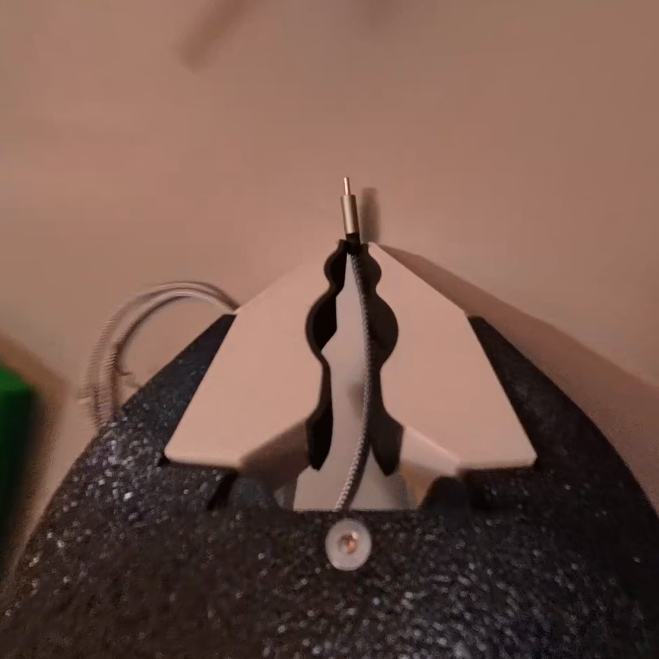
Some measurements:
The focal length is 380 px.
Of the tan table near <485, 78> and the point at <344, 85>, the one farther from the camera is the point at <344, 85>.
Depth-wise, the point at <188, 29> exceeds the point at <551, 125> by 7.0 cm.
In this image, the depth of the point at <485, 13> is roughly 12.8 cm.
The tan table near <485, 78> and the point at <485, 13> sit about 2.6 cm from each other.
The camera's distance to the point at <173, 83> comes out to 19.7 cm.
